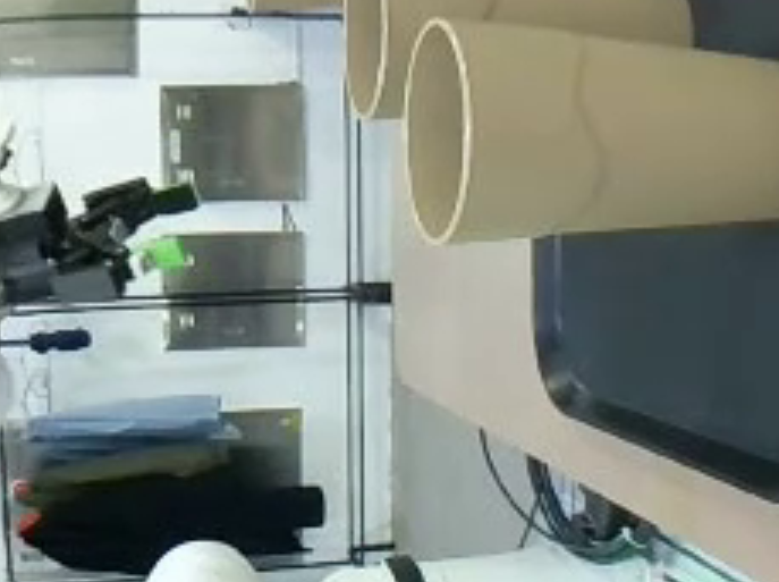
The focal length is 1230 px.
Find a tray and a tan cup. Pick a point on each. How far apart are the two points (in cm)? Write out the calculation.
Tray: at (709, 342), depth ≈ 57.2 cm
Tan cup: at (542, 131), depth ≈ 42.4 cm
Offset in the image plane ≈ 12.4 cm
Depth offset = 57.2 − 42.4 = 14.8 cm
Straight-line distance = √(offset in the image plane² + depth offset²) = √(12.4² + 14.8²) = 19.3 cm
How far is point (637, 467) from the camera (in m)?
0.661
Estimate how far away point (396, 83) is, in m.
0.537
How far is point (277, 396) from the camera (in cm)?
427.5
